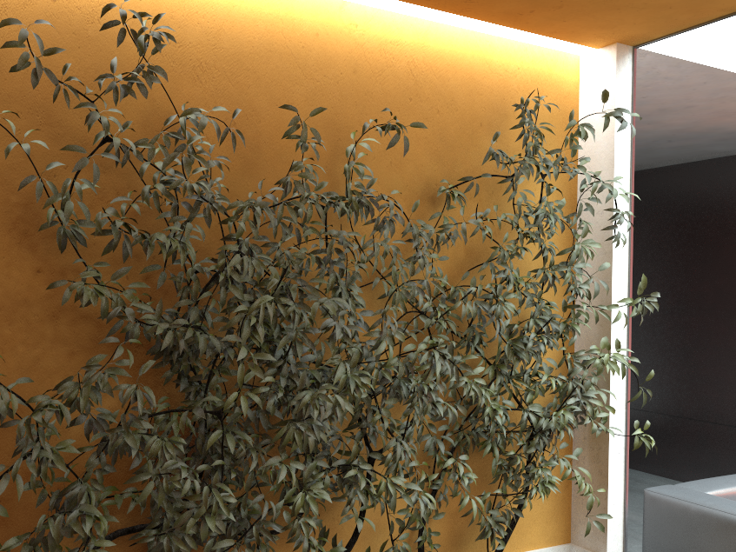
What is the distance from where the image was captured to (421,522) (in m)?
3.27

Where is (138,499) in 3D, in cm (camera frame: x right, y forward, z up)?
(-75, 250, -73)

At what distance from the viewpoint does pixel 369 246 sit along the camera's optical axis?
3.37 meters

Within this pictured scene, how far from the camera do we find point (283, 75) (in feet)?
10.8

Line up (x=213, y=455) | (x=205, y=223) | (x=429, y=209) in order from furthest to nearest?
(x=429, y=209) → (x=205, y=223) → (x=213, y=455)

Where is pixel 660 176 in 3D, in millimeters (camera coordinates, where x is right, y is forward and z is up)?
(2848, 7540, 962)

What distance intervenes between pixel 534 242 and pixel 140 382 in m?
1.90

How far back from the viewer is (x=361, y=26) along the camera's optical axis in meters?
3.48

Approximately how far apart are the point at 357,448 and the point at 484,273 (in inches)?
48.3

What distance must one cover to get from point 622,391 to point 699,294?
12.0ft

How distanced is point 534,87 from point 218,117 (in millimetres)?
1724

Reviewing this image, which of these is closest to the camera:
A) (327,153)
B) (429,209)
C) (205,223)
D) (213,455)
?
(213,455)

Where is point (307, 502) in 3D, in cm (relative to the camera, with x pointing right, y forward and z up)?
(-23, 294, -87)

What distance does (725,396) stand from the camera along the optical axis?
686cm

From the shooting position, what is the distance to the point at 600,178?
372cm

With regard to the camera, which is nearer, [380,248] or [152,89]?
[152,89]

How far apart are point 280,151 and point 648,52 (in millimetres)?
2117

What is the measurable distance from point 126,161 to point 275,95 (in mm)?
765

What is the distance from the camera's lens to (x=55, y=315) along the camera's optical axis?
281cm

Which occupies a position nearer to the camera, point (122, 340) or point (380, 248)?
point (122, 340)

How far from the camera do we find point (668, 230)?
7439mm

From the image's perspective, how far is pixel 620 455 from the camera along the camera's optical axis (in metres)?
3.92

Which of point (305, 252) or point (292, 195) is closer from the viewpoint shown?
point (305, 252)
